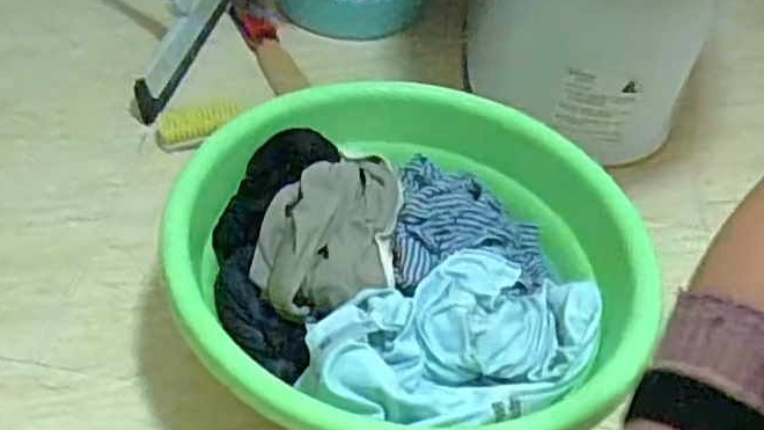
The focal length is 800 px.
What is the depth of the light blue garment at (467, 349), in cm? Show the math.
Edges: (306, 338), (600, 338)
Actual size ≈ 21.4 cm
Apparent size = 600 - 306 = 294 px
Depth = focal length × actual size / apparent size = 800 × 21.4 / 294 = 58.2 cm
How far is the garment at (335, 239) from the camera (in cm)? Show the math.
Edges: (324, 160), (323, 315)
Actual size ≈ 12.5 cm
Apparent size = √((324 - 323)² + (315 - 160)²) = 155 px
Depth = focal length × actual size / apparent size = 800 × 12.5 / 155 = 64.5 cm
